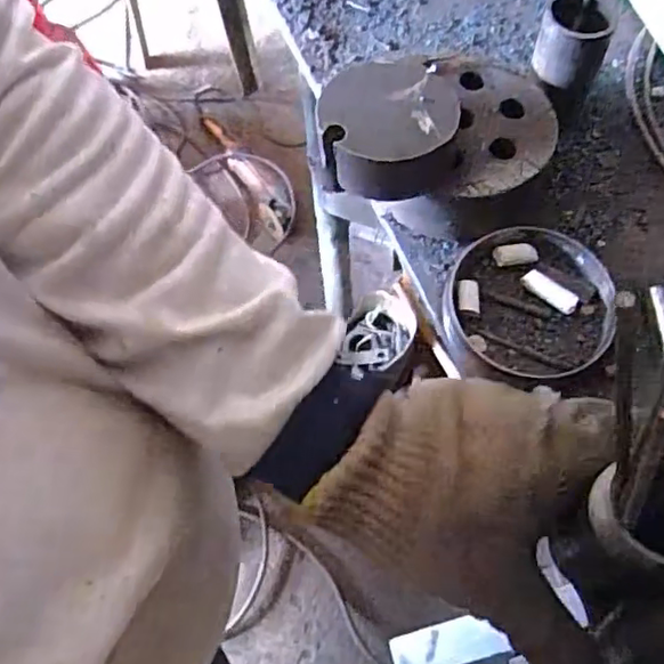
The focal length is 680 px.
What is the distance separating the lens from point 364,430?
27.7 cm

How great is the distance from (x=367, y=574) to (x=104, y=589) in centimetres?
100.6

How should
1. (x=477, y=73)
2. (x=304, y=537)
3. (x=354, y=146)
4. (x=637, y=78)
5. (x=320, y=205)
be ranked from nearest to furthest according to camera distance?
(x=354, y=146) → (x=477, y=73) → (x=637, y=78) → (x=320, y=205) → (x=304, y=537)

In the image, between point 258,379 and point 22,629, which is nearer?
point 22,629

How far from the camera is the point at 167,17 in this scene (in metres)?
1.85

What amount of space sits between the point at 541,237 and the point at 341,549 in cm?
93.0

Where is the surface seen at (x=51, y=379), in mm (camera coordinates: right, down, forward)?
(-100, 16, 255)

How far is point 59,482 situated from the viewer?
0.803 feet

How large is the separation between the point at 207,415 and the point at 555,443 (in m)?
0.14

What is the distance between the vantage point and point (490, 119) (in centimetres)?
37.7

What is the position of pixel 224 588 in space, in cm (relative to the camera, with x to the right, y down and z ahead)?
(-4.6, 11.0, 31.0)

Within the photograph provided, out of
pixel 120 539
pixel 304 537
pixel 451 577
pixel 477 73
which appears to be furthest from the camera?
pixel 304 537

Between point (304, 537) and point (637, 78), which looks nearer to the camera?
point (637, 78)

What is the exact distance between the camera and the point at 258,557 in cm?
119.2

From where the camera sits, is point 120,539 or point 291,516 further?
point 291,516

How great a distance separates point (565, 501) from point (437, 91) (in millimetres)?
209

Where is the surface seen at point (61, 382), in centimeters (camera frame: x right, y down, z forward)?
(-9.8, 1.8, 25.7)

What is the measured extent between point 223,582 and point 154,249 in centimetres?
14.8

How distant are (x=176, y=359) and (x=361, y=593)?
3.315 feet

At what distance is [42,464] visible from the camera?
242mm

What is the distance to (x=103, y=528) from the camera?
0.818 feet

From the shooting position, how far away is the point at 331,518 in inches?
10.91

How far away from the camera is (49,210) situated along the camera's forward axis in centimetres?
24.4
